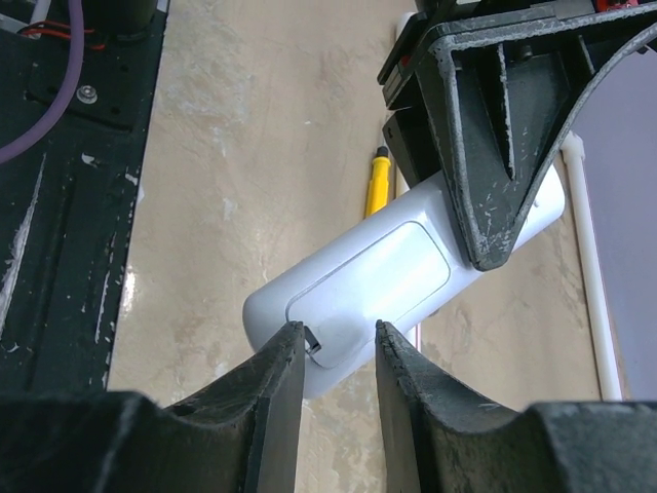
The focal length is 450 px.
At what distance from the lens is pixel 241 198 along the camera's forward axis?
380 millimetres

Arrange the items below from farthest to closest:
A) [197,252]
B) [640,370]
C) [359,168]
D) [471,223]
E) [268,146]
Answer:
[640,370] → [359,168] → [268,146] → [197,252] → [471,223]

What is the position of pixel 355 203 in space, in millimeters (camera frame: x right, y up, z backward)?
(28, 43, -449)

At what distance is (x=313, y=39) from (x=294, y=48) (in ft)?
0.115

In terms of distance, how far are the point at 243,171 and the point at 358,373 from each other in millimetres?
202

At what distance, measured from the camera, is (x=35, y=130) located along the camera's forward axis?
0.854ft

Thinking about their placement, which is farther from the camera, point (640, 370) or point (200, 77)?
point (640, 370)

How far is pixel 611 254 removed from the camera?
726mm

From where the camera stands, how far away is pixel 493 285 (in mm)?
533

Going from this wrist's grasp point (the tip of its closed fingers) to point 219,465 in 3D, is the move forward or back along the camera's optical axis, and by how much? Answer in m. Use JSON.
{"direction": "back", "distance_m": 0.098}

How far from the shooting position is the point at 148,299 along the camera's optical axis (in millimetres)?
313

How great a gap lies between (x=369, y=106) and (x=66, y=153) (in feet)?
1.027

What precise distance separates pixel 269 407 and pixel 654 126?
866 millimetres

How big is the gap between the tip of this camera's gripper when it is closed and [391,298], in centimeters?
2.3

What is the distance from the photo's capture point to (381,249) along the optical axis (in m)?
0.160

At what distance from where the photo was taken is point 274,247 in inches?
15.03

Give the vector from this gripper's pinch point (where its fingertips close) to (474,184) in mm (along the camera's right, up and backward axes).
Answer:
(49, 51, -12)

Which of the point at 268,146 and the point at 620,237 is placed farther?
the point at 620,237

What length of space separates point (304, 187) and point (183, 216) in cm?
12.0

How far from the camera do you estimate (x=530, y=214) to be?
172 mm

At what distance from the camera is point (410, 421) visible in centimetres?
7.1

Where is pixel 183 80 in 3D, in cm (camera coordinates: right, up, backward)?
(-12.3, 14.1, -38.4)

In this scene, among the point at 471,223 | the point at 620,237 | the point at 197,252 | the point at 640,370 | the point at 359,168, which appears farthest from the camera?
the point at 620,237

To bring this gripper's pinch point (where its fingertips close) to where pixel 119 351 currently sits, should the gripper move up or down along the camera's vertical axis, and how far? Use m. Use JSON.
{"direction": "down", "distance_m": 0.040}

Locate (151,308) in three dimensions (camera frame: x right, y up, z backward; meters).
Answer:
(-0.122, -0.043, -0.313)

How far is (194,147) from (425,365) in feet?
1.050

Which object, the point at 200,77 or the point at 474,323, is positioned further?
the point at 474,323
